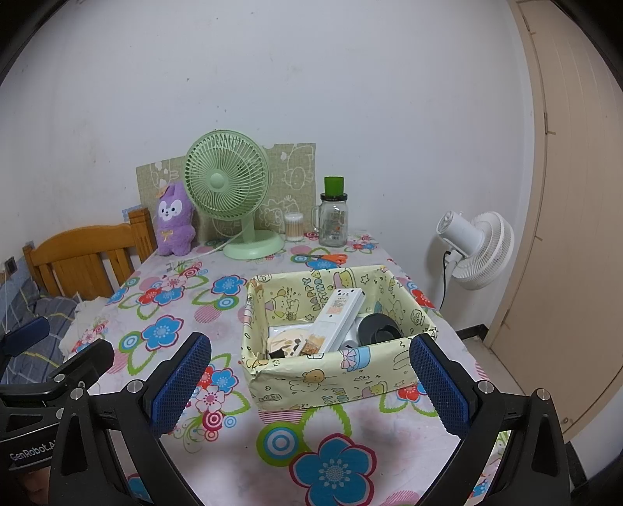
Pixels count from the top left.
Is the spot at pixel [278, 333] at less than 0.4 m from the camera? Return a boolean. true
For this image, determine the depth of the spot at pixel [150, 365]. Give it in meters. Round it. It's about 0.28 m away.
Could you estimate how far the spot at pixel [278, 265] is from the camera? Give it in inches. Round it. About 22 in.
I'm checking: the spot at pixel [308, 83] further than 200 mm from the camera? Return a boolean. true
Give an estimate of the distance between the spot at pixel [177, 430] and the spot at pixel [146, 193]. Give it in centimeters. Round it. Around 73 cm, point to point.
